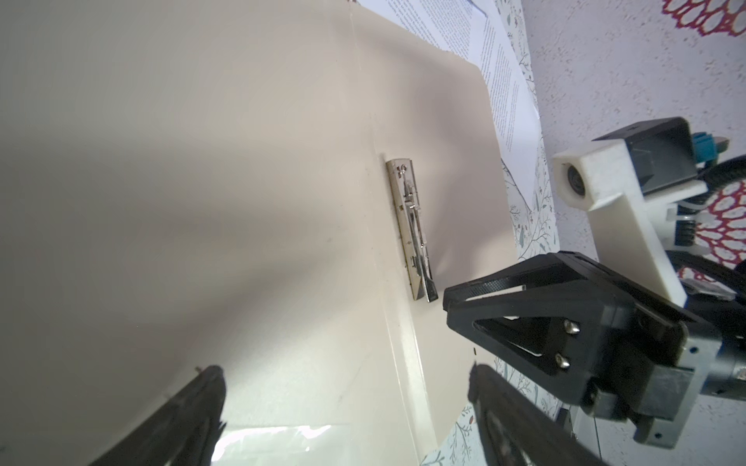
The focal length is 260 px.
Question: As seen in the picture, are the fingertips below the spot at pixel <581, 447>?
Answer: No.

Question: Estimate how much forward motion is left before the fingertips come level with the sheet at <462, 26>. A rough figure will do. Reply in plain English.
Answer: The sheet at <462, 26>: 32 centimetres.

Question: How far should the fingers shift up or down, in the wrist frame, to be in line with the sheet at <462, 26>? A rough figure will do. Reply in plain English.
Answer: Should be 15 centimetres up.

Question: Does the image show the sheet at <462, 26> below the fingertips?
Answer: No.

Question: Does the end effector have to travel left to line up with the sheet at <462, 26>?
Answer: No

